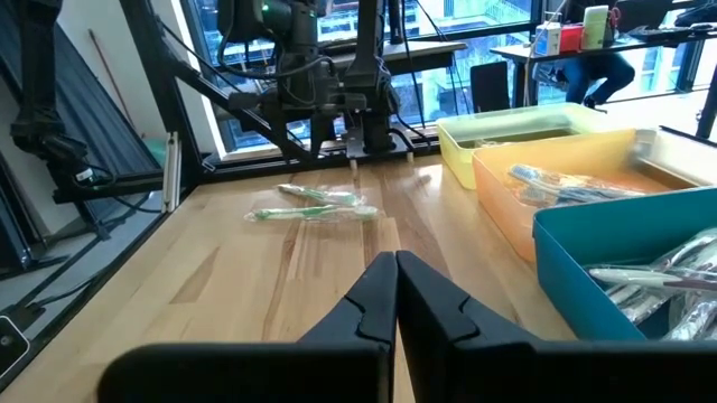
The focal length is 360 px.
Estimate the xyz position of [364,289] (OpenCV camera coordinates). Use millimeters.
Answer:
(0, 19, 77)

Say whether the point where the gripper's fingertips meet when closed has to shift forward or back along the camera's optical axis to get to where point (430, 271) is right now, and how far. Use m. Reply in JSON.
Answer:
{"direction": "back", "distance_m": 0.021}

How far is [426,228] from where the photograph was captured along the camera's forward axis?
0.459 metres

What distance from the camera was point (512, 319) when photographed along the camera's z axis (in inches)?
12.16

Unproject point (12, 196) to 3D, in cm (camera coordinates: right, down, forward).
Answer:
(-209.9, -2.8, 214.0)

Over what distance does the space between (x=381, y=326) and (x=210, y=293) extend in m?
0.379

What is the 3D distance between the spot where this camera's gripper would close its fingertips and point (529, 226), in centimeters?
27.7

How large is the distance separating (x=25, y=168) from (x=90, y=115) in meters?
0.519

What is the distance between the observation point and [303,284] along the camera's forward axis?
38.8 centimetres

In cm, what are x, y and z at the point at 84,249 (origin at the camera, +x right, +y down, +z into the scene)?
(-177.1, 30.2, 226.5)

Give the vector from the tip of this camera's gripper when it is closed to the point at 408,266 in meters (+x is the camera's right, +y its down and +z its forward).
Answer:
(0.000, -0.002, -0.018)

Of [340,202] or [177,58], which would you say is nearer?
[340,202]

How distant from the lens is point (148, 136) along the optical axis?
3.146 meters

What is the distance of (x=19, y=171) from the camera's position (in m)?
2.193

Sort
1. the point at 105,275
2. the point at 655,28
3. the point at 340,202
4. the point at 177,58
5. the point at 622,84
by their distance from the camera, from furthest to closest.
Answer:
the point at 622,84, the point at 655,28, the point at 177,58, the point at 340,202, the point at 105,275

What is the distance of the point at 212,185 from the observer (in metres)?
0.690

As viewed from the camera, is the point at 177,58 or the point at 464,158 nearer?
the point at 464,158

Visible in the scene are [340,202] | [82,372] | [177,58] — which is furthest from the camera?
[177,58]

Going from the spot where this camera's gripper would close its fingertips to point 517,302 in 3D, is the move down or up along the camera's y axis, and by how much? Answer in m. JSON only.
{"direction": "down", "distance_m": 0.073}

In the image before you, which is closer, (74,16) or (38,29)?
(38,29)

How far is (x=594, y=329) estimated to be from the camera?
10.01 inches

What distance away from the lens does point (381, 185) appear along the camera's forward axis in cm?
59.6

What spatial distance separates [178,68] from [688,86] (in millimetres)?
4405

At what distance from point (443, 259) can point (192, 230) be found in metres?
0.367

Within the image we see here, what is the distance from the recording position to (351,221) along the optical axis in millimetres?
500

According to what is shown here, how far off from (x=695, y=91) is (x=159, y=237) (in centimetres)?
454.7

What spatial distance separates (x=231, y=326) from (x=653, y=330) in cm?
35.4
